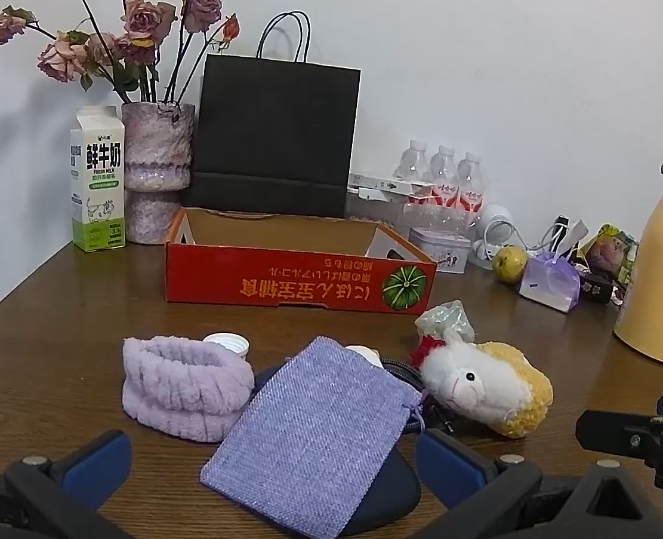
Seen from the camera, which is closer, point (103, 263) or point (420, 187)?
point (103, 263)

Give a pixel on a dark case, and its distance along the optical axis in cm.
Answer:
(386, 499), 22.7 cm

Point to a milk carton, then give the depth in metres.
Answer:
(98, 180), 0.611 metres

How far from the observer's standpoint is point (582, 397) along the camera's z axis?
422 millimetres

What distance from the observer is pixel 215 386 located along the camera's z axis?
261 millimetres

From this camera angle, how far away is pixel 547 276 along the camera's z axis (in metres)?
0.708

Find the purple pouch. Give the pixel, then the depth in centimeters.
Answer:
[311, 439], 25.0 centimeters

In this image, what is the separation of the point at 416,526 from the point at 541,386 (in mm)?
156

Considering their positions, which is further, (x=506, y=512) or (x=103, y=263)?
(x=103, y=263)

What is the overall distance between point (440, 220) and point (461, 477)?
2.597 ft

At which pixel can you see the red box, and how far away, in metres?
(299,277), 0.512 metres

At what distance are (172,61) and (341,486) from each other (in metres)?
0.765

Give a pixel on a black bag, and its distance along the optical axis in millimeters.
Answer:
(280, 133), 698 millimeters

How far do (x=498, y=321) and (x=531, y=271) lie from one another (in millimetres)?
177

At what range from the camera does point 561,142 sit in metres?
0.920

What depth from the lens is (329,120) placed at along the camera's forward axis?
70.1 cm

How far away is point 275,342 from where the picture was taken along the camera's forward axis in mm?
440

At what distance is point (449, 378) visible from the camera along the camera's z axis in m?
0.300

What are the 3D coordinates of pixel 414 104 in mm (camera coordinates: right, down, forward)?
(170, -329, 836)

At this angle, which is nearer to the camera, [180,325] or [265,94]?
[180,325]

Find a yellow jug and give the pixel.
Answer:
[662,277]

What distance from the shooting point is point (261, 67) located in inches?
26.13

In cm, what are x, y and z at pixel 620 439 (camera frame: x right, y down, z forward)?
(13.1, 6.9, 15.6)
